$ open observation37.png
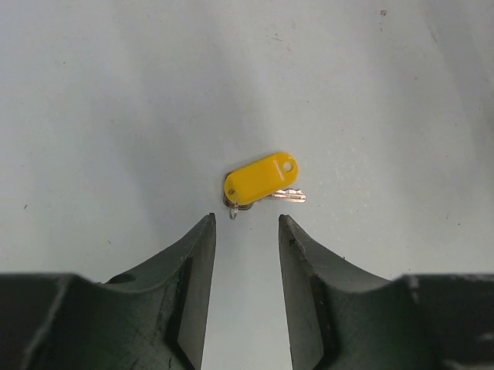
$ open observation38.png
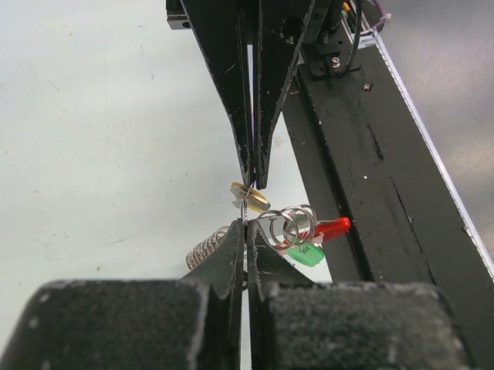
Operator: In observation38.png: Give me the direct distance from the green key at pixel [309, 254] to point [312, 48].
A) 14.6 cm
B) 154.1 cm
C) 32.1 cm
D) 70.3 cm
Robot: C
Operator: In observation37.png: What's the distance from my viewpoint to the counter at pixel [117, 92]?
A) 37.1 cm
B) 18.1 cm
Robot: B
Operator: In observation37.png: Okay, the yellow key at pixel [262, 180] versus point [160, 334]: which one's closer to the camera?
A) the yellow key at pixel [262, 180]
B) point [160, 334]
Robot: B
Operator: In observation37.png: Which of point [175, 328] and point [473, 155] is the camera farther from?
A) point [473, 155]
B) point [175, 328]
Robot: A
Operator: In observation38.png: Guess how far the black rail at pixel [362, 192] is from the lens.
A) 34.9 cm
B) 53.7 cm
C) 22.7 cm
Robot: A
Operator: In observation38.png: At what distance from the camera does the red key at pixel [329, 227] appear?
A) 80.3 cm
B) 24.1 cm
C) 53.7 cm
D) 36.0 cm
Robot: B
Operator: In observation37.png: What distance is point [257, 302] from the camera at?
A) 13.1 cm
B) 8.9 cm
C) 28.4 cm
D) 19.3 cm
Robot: D
